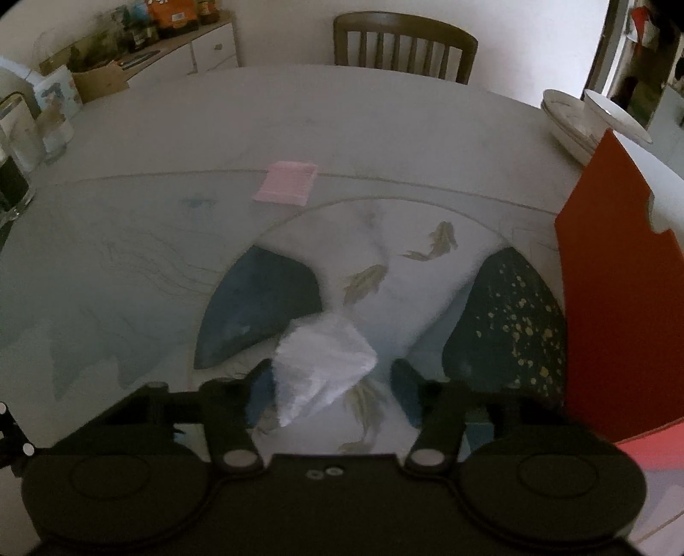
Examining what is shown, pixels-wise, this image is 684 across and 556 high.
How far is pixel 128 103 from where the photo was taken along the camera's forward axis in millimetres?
390

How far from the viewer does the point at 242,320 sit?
0.185 metres

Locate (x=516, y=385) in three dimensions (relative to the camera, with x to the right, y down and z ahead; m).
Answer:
(0.107, 0.056, 0.162)

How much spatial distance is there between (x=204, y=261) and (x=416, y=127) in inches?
10.12

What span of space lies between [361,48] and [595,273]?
103.7cm

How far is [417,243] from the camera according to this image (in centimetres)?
21.7

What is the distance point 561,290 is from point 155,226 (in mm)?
324

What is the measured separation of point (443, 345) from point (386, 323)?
37mm

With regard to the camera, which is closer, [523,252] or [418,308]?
[418,308]

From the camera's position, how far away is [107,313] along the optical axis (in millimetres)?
185

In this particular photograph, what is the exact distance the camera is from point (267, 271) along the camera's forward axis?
20.3cm

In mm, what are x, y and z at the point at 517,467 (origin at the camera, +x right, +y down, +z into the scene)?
(35, 34, 47)

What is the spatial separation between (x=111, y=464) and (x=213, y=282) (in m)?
0.165

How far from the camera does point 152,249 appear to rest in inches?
8.46

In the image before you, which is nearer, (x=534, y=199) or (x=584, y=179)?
(x=584, y=179)

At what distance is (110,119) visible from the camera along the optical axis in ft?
1.192

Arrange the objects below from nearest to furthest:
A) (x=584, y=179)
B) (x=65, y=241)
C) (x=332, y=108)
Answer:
(x=584, y=179)
(x=65, y=241)
(x=332, y=108)

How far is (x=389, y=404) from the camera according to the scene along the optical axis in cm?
15.9

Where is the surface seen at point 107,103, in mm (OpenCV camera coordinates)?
(-441, -362, 411)

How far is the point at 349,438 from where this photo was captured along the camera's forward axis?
0.488ft

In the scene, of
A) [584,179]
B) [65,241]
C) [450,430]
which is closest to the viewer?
[450,430]

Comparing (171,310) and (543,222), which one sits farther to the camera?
(543,222)

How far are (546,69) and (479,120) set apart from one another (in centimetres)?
88.5
